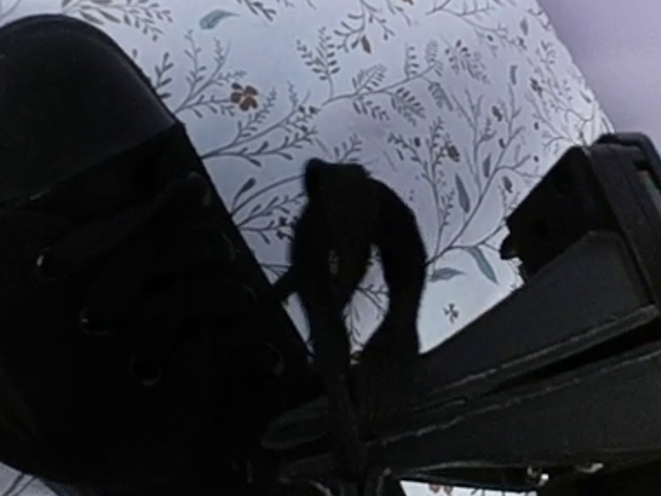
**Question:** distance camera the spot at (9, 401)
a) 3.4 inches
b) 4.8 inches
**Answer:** b

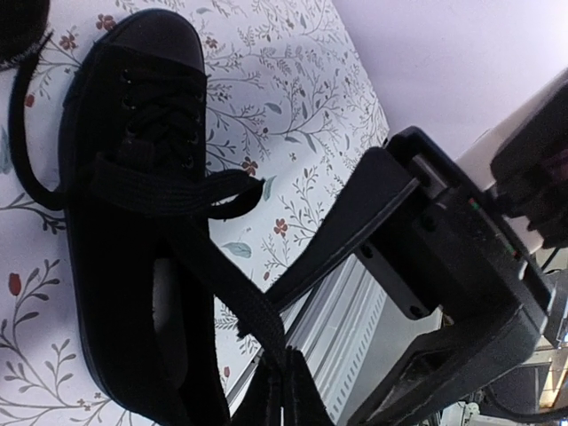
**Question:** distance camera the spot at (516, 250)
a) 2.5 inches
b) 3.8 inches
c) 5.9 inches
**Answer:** b

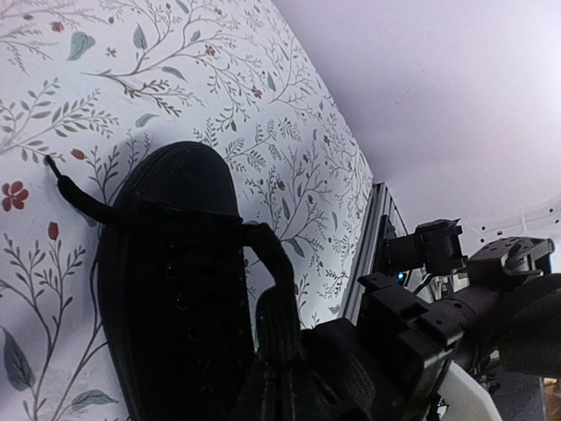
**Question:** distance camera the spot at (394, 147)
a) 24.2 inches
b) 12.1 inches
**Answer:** a

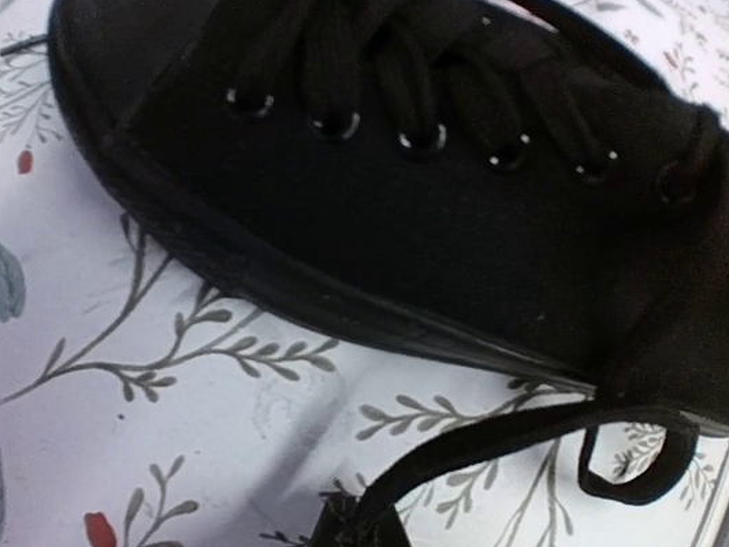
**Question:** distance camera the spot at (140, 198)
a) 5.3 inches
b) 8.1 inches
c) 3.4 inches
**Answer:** c

